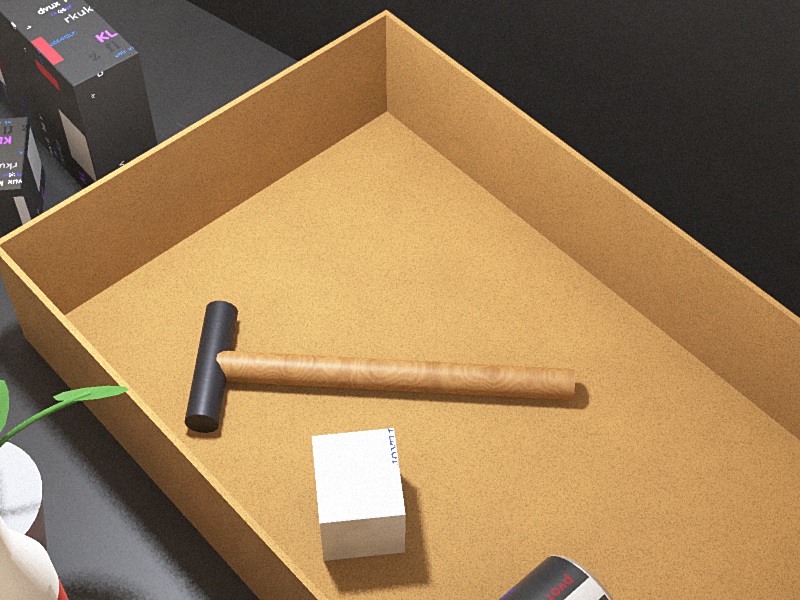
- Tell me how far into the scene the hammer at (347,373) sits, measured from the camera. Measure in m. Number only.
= 1.058
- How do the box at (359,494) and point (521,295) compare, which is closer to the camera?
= box at (359,494)
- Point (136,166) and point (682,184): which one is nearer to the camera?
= point (136,166)
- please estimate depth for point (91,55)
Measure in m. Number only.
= 1.091
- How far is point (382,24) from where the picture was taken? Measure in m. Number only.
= 1.179
